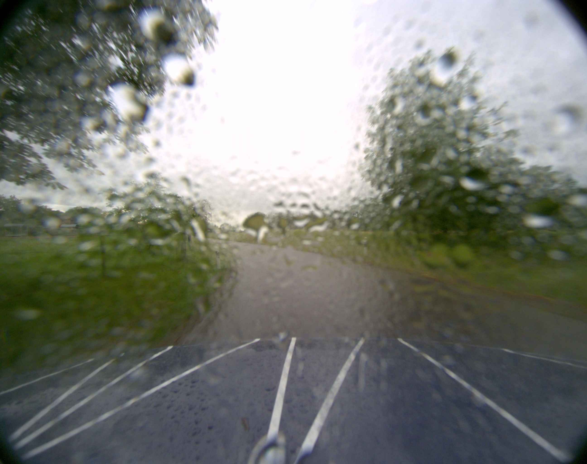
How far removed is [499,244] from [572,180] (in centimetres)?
359

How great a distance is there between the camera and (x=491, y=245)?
10375 mm

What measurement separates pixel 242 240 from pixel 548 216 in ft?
99.2

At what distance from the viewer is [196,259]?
927 centimetres

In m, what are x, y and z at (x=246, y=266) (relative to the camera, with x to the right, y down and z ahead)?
(-2.42, 1.61, 10.26)

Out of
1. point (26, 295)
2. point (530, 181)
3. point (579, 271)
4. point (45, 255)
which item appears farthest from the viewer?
point (45, 255)

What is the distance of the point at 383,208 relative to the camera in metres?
12.0

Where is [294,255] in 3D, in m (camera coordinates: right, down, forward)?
(-0.03, 1.37, 13.45)

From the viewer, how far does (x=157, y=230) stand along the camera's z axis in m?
12.0

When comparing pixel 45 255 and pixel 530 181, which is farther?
pixel 45 255

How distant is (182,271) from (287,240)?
501 inches

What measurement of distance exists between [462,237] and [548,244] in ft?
12.9

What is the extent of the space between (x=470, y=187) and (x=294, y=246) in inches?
489

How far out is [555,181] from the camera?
880 centimetres

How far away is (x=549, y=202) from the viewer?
851cm

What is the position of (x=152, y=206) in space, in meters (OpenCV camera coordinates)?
(-7.66, -1.49, 11.08)

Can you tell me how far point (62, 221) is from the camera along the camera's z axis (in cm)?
5513

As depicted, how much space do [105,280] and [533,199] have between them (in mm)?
15811

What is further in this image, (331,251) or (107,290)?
(331,251)

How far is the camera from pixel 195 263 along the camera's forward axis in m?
8.71

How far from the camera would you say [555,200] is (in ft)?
28.3

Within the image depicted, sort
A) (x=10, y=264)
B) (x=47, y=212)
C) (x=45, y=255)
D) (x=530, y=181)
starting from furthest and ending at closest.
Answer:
(x=47, y=212) → (x=45, y=255) → (x=10, y=264) → (x=530, y=181)
